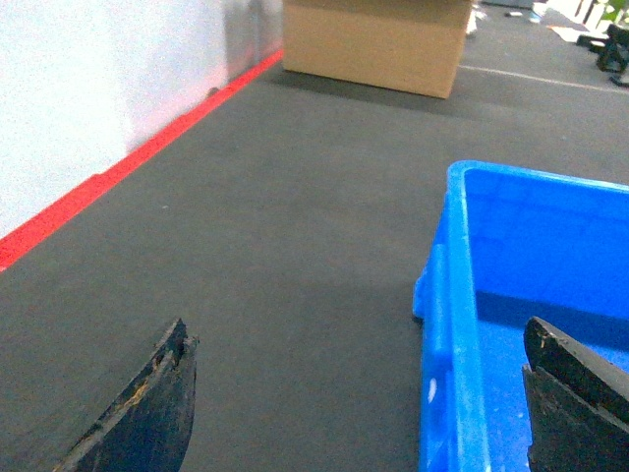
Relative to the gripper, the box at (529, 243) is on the right.
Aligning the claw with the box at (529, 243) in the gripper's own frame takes 203 millimetres to the right and 134 millimetres down.
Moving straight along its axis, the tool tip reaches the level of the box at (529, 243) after 274 millimetres.
